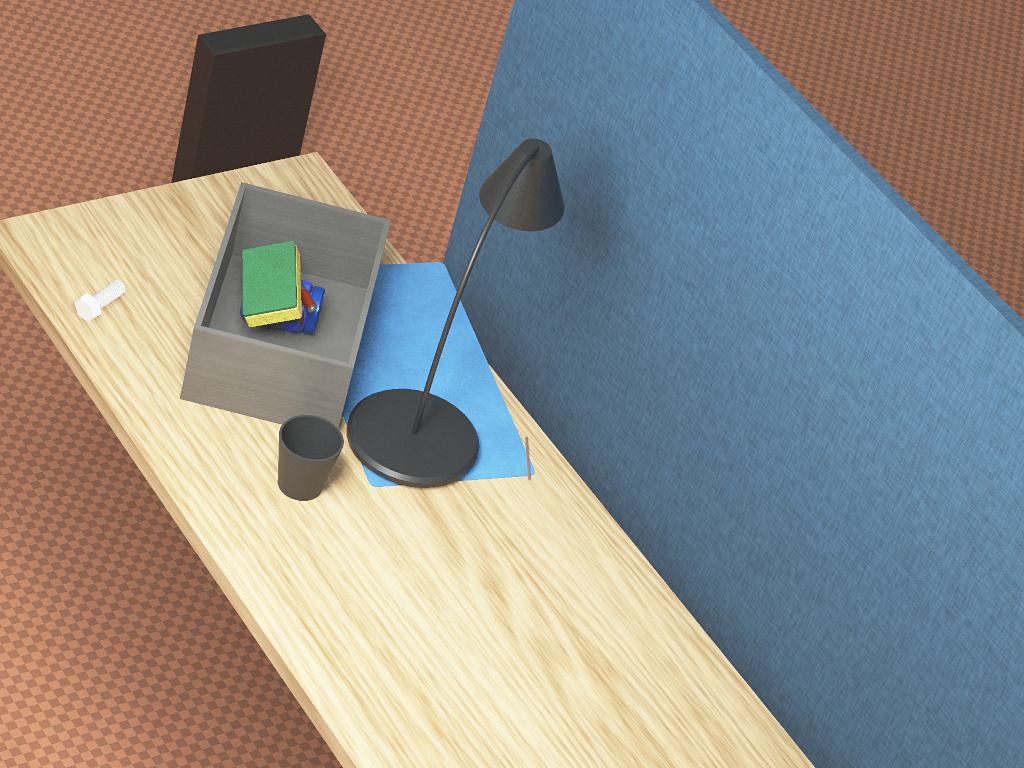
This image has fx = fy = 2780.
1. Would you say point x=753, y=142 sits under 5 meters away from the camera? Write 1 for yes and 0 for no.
1
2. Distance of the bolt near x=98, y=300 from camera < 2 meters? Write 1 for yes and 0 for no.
0
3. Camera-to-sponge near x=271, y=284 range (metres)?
roughly 3.50 meters
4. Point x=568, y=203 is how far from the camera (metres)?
roughly 3.93 meters
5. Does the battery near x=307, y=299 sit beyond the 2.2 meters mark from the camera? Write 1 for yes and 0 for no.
1
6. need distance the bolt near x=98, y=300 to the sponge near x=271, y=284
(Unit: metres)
roughly 0.22 meters
